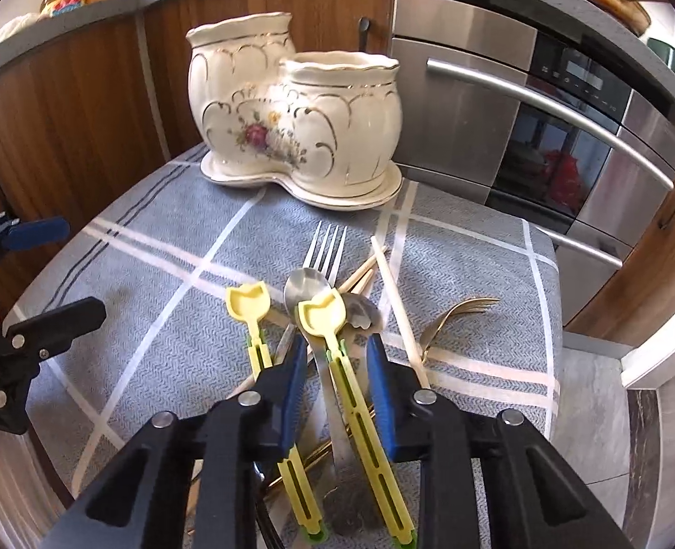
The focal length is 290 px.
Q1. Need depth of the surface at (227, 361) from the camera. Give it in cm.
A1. 14.4 centimeters

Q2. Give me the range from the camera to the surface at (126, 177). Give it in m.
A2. 0.449 meters

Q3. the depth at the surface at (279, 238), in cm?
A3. 20.8 centimeters

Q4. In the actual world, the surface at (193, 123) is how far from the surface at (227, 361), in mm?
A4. 534 millimeters

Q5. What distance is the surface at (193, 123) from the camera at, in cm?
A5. 47.3 centimeters

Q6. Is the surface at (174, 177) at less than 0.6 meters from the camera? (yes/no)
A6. yes

